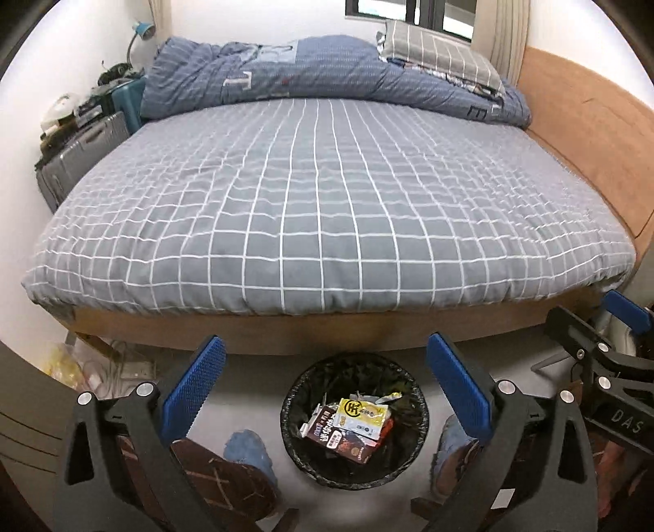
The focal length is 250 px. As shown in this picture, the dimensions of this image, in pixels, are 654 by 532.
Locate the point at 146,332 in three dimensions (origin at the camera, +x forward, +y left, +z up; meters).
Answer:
(0.416, 0.369, -0.131)

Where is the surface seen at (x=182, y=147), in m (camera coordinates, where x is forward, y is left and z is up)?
(0.552, 0.388, 0.332)

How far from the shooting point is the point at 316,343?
1.453 ft

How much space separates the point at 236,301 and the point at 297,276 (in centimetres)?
8.6

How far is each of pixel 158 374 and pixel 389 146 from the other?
95.1 centimetres

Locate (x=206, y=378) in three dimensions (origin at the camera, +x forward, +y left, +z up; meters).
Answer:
(0.090, 0.050, -0.046)

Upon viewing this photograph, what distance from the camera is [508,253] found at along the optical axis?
32.3cm

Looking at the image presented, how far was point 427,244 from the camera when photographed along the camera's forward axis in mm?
319

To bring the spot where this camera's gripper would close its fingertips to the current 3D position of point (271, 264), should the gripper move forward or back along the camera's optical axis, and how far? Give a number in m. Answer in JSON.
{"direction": "forward", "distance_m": 0.171}

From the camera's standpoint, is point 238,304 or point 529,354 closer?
point 238,304

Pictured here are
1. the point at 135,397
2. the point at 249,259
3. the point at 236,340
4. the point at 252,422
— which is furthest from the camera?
the point at 252,422

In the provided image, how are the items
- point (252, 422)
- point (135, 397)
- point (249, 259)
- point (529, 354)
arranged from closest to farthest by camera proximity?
point (135, 397), point (249, 259), point (252, 422), point (529, 354)

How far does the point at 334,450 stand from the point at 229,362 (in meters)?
0.432

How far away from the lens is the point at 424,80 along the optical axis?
810 mm

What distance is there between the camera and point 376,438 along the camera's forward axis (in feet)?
1.479

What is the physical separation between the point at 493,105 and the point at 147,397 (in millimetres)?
1468

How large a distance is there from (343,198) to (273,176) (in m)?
0.140

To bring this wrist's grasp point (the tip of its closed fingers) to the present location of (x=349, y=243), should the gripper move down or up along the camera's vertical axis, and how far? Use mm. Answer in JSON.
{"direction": "up", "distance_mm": 67}

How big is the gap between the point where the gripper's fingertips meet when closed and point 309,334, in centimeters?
29.2

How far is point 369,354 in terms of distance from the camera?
48.5 centimetres

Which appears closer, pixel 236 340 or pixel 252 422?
pixel 236 340

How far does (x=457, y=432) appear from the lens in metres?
0.524

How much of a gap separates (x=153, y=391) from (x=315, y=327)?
1.104 ft

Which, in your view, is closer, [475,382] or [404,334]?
[475,382]

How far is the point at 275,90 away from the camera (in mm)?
840

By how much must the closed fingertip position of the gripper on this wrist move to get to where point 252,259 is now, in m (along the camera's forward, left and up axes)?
(0.173, 0.089, 0.047)

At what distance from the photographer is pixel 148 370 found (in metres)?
0.638
